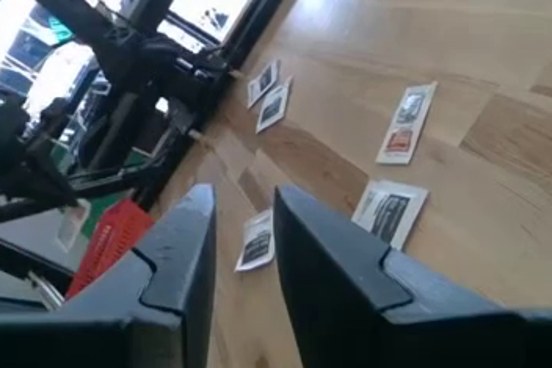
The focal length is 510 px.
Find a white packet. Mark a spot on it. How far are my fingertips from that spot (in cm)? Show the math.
Where the fingertips would meet: pixel (252, 205), depth: about 10.9 cm
White packet: pixel (400, 141), depth: about 34.3 cm
Ahead = object depth - fingertip depth = 34.3 - 10.9 = 23.4 cm
Right of the fingertips: about 12.2 cm
Down from the fingertips: about -0.3 cm
Total distance = sqrt(ahead^2 + right^2 + down^2) = sqrt(23.4^2 + 12.2^2 + (-0.3)^2) = 26.4 cm
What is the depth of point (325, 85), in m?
0.480
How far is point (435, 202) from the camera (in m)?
0.289
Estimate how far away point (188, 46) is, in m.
0.769
